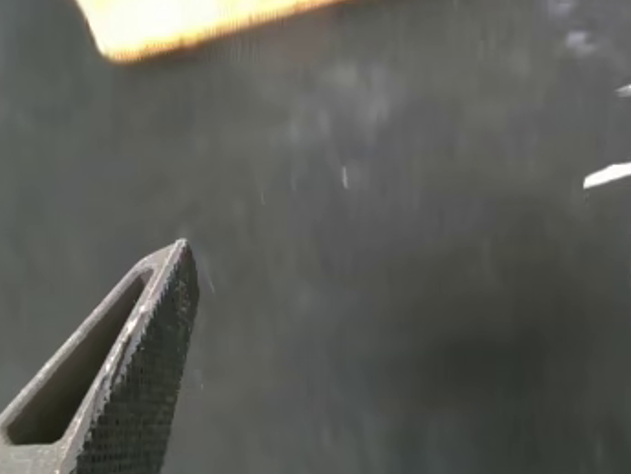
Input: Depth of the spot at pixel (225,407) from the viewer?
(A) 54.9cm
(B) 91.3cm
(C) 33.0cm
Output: (C)
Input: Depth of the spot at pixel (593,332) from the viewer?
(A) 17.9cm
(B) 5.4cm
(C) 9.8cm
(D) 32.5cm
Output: (D)
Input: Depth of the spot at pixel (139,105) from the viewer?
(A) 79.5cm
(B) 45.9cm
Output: (B)
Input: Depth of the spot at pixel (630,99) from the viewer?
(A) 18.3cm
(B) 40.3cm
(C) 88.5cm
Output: (B)
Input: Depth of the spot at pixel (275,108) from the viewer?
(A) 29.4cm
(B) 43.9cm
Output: (B)
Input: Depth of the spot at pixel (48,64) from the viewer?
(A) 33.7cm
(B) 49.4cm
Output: (B)
